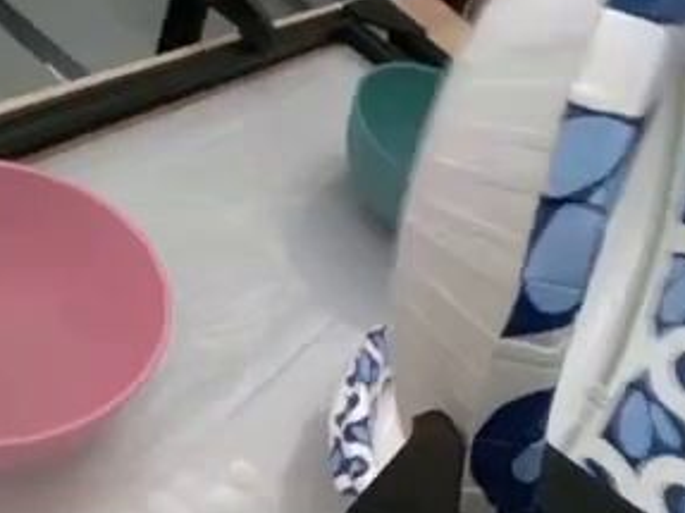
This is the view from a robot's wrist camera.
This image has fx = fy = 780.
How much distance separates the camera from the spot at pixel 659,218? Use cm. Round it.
16 centimeters, roughly.
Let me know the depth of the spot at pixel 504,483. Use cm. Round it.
8 centimeters, roughly.
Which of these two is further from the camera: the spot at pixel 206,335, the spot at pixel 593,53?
I'd go with the spot at pixel 206,335.
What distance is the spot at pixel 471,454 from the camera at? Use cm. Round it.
It's about 8 centimeters away.
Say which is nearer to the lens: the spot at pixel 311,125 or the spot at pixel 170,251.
The spot at pixel 170,251.
